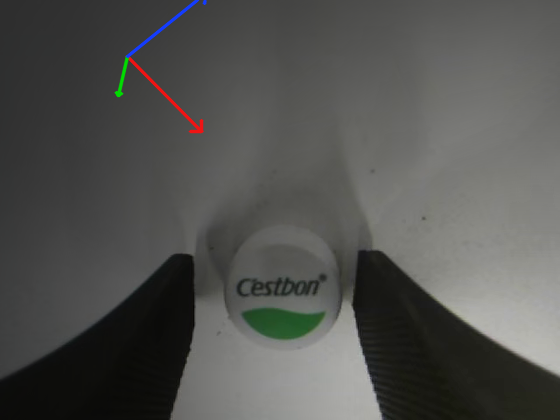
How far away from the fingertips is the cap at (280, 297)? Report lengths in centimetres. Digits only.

2.1

